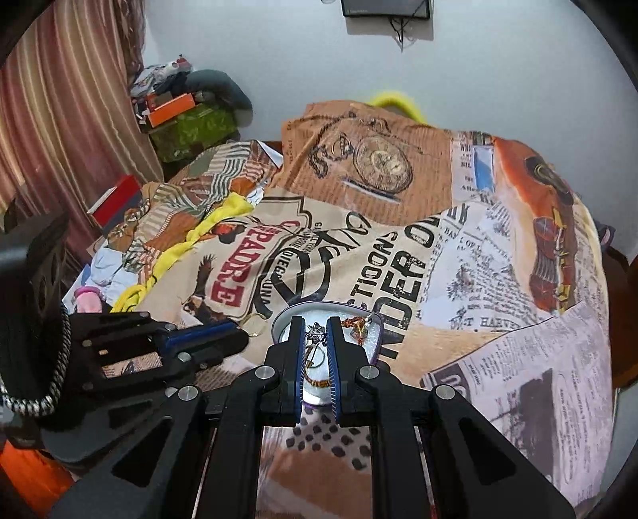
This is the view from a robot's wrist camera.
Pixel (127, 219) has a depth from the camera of 71.2 cm.
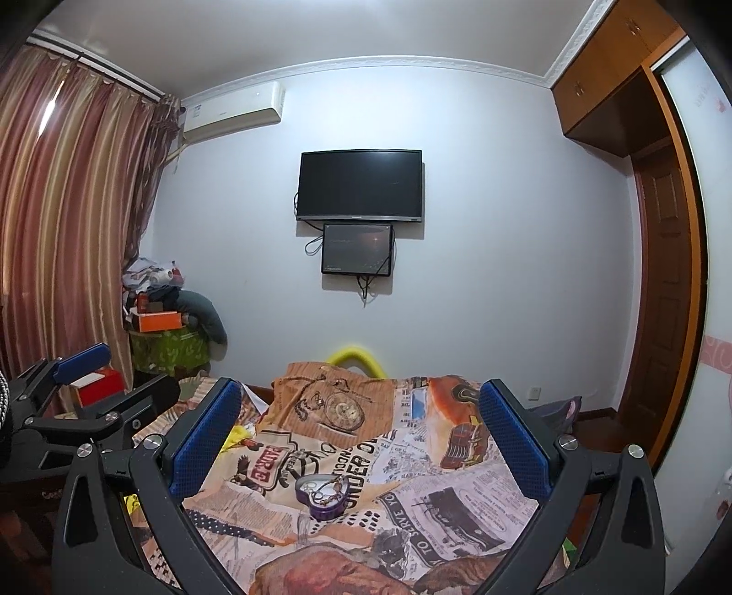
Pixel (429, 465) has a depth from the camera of 51.4 cm.
